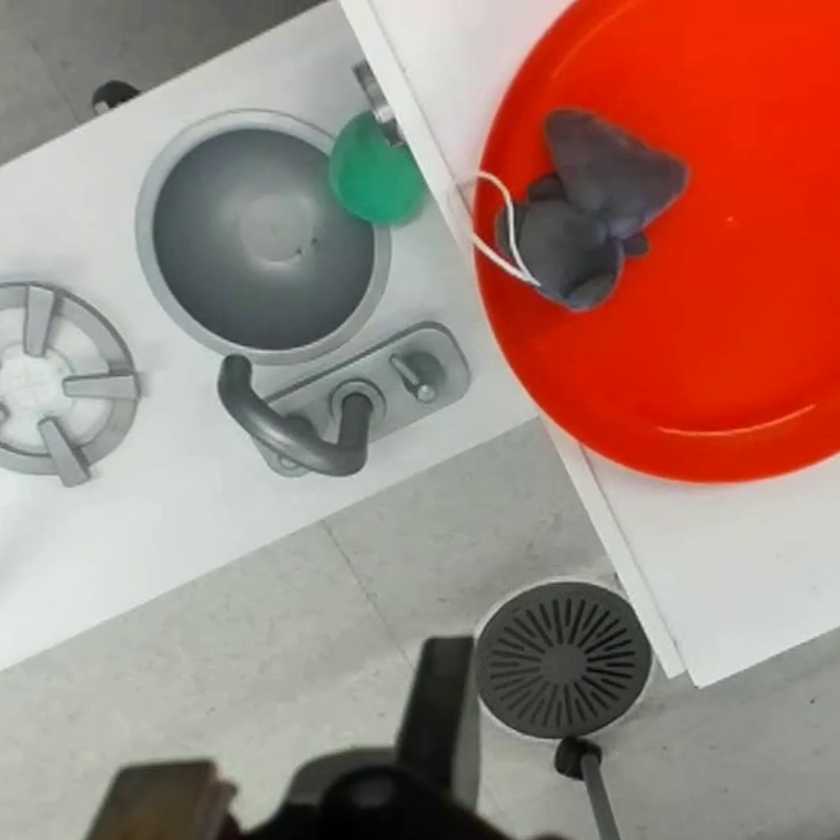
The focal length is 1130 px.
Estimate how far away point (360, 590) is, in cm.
133.4
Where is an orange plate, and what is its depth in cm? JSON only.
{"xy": [774, 332], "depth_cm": 41.3}
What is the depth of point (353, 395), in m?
0.77
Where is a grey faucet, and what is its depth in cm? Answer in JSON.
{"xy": [283, 432], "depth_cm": 63.1}
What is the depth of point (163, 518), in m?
0.80
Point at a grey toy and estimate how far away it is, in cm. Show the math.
Location: (618, 181)
Opposite edges: (543, 294), (627, 133)
Apparent size = √((627 - 543)² + (294 - 133)²) = 182 px
True size ≈ 5.8 cm
Depth = focal length · true size / apparent size = 1130 · 5.8 / 182 = 36.0 cm
